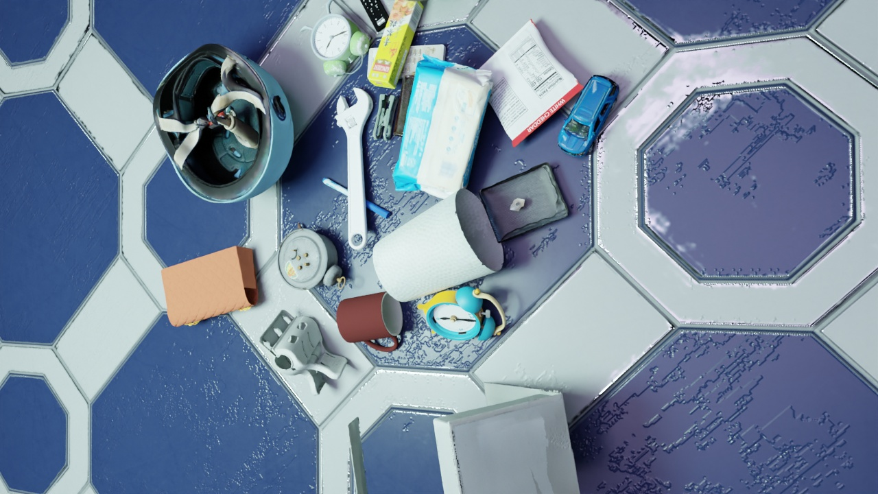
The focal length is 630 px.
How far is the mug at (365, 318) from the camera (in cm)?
102.1
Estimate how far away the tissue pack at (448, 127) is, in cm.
95.2
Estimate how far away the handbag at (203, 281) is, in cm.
114.4
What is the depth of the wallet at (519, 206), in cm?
94.1
